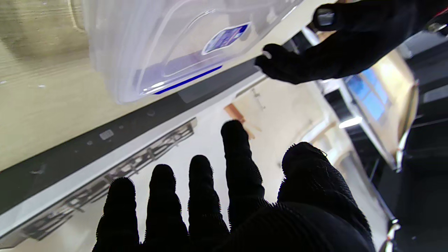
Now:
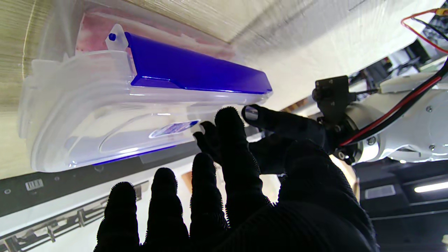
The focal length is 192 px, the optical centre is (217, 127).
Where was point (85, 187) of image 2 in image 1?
[146, 130]
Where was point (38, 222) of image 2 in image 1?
[121, 161]
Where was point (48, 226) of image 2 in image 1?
[130, 164]
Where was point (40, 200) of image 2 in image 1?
[116, 145]
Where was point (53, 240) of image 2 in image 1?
[137, 173]
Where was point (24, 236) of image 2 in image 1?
[115, 172]
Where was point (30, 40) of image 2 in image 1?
out of view
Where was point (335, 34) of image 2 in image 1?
out of view
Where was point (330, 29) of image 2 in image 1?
out of view
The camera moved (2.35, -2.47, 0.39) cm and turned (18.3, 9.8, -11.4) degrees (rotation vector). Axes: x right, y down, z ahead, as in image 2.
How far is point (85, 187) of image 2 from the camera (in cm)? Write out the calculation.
Same point in image 1: (146, 130)
Lens distortion: small
Corrected for the turn = (146, 130) rotated by (-18.3, -9.8, 11.4) degrees = (95, 176)
Disparity in y = 176 - 187 = -11 px
Pixels from centre = 176 - 127 = 49 px
Depth = (focal length * move down - pixels from centre * move ahead) / disparity = (192 * (-2.47) - 49 * 0.39) / (-11) = (-474.24 - 19.11) / (-11) = -493.35 / (-11) = 44.9 cm
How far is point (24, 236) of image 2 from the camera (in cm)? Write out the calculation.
Same point in image 1: (115, 172)
Lens distortion: too large to triangulate
Estimated depth ~ 33.8 cm
